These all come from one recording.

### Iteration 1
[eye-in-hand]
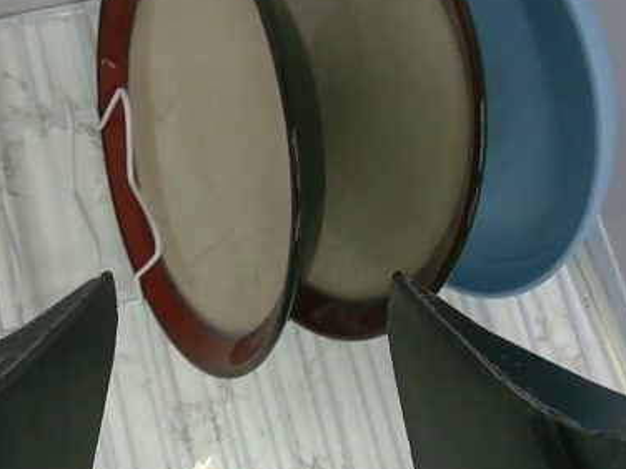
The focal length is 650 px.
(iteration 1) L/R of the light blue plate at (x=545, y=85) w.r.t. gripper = Right.

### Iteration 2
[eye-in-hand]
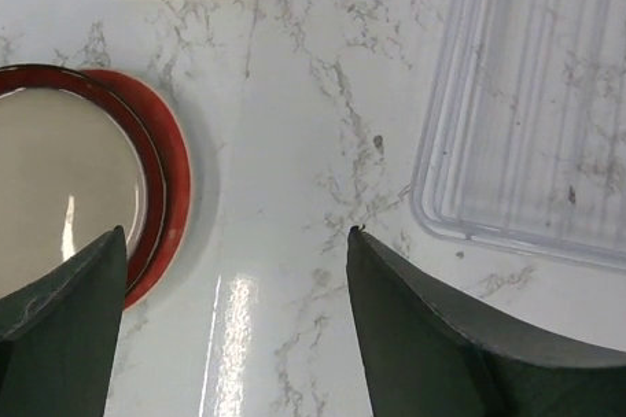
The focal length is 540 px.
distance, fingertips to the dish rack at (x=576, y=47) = 0.334 m.
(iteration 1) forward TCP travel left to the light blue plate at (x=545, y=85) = 0.130 m.
